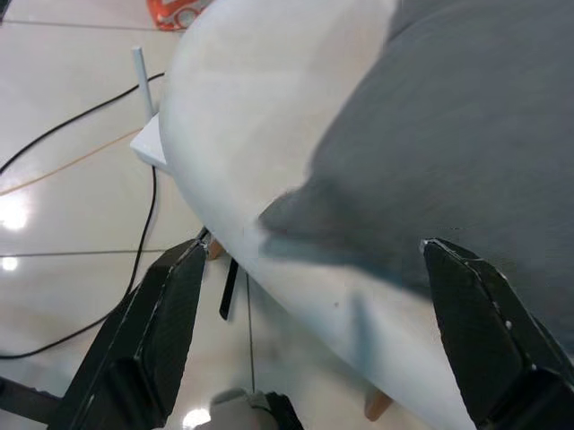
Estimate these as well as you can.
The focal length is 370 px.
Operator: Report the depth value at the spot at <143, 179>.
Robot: 711 mm.
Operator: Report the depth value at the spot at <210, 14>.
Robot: 314 mm.
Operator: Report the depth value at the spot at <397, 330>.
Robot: 209 mm.
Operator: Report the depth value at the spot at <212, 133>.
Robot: 262 mm.
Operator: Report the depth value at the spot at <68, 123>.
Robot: 750 mm.
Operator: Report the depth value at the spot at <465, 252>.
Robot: 99 mm.
